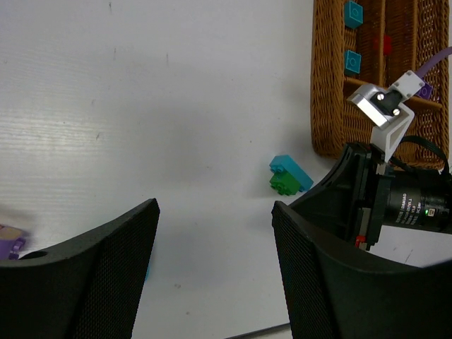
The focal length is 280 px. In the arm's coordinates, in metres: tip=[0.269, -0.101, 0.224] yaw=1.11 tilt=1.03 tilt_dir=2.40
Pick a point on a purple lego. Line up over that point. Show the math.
Purple lego: at (11, 239)
Spot straight below the gripper: (147, 197)
Offset right in the picture ≈ -0.127 m
Offset up in the picture ≈ -0.039 m
Picture right, in the arm's axes = (cos(yaw), sin(yaw)) = (cos(1.11), sin(1.11)) = (0.445, 0.896)
Picture up, in the arm's axes = (-sin(yaw), cos(yaw)) = (-0.896, 0.445)
Move = offset right · picture right + offset up · picture up = -0.127 · (0.445, 0.896) + (-0.039) · (-0.896, 0.445) = (-0.022, -0.131) m
Goal = tip + move = (0.269, -0.101) + (-0.022, -0.131) = (0.247, -0.232) m
Distance to move = √((-0.022)² + (-0.131)²) = 0.133 m
Lined up to begin with (within 0.02 m)? 0.133 ≥ 0.02, so no
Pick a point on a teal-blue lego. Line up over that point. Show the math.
Teal-blue lego: at (281, 164)
Spot straight below the gripper: (147, 197)
Offset right in the picture ≈ 0.180 m
Offset up in the picture ≈ 0.049 m
Picture right, in the arm's axes = (cos(yaw), sin(yaw)) = (cos(1.11), sin(1.11)) = (0.445, 0.896)
Picture up, in the arm's axes = (-sin(yaw), cos(yaw)) = (-0.896, 0.445)
Move = offset right · picture right + offset up · picture up = 0.180 · (0.445, 0.896) + 0.049 · (-0.896, 0.445) = (0.036, 0.183) m
Goal = tip + move = (0.269, -0.101) + (0.036, 0.183) = (0.305, 0.082) m
Distance to move = √(0.036² + 0.183²) = 0.187 m
Lined up to begin with (within 0.02 m)? 0.187 ≥ 0.02, so no
